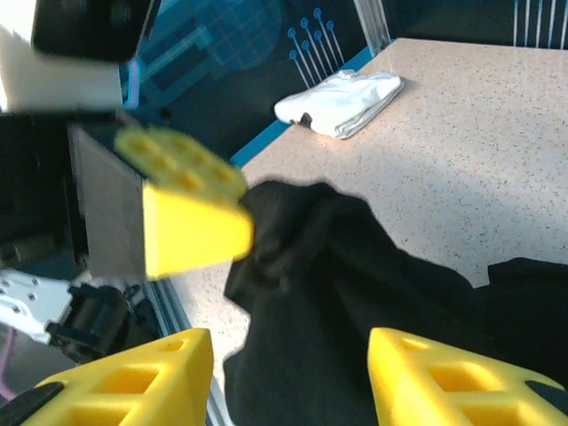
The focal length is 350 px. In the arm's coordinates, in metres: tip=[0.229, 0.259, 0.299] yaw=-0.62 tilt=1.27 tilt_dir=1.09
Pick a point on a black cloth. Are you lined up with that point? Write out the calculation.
Black cloth: at (355, 292)
Spot straight below the gripper: below the picture
Error right in the picture ~ 0.011 m
Error up in the picture ~ 0.038 m
Picture right, in the arm's axes = (cos(yaw), sin(yaw)) = (cos(-0.62), sin(-0.62)) = (0.814, -0.581)
Picture up, in the arm's axes = (-sin(yaw), cos(yaw)) = (0.581, 0.814)
Move = error right * picture right + error up * picture up = 0.011 * (0.814, -0.581) + 0.038 * (0.581, 0.814) = (0.031, 0.025) m
Goal = tip + move = (0.229, 0.259) + (0.031, 0.025) = (0.260, 0.284) m
Length of the move = sqrt(0.031**2 + 0.025**2) = 0.040 m
Lined up (within 0.02 m)? 0.040 >= 0.02, so no
